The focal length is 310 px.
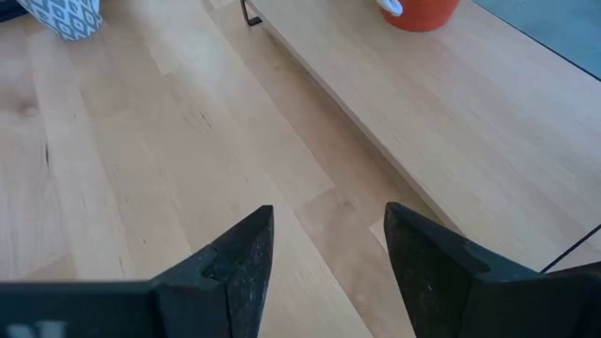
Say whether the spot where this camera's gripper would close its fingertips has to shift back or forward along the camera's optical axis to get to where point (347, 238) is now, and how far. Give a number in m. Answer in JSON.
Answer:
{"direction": "forward", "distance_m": 0.151}

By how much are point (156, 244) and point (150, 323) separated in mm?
261

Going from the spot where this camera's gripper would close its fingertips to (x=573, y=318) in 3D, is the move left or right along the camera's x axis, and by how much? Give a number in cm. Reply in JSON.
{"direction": "right", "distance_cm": 2.6}

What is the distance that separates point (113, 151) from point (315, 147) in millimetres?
213

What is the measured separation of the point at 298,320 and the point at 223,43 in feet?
1.100

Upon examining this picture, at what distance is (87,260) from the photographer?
10.49 inches

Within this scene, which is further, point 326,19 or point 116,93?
point 116,93

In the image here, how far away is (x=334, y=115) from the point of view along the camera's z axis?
32.3 cm

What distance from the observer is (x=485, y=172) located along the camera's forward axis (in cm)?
23.3

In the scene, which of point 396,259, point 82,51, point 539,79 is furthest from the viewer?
point 82,51

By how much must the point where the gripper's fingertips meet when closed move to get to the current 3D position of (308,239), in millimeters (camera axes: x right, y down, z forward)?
(-5, 41, 153)

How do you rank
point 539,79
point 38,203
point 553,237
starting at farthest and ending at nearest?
point 38,203 > point 539,79 > point 553,237

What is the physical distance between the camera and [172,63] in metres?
0.383

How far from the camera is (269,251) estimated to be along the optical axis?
3.75 inches

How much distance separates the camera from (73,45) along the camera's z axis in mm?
417

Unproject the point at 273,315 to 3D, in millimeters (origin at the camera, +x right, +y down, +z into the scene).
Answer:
(-22, 112, 235)

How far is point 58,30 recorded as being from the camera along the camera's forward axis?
40.5 centimetres

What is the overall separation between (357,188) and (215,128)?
0.162 metres

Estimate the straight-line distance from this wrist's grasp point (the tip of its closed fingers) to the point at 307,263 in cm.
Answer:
15.5

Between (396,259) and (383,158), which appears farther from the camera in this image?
(383,158)

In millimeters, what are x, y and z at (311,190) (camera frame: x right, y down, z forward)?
(8, 18, 285)

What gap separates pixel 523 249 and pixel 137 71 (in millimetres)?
432

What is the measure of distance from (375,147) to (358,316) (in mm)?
153

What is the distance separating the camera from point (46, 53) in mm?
413

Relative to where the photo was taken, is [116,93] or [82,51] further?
[82,51]

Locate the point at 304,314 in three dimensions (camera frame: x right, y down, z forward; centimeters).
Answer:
(0.2, 11.1, 23.4)

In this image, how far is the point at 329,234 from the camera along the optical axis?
263 mm
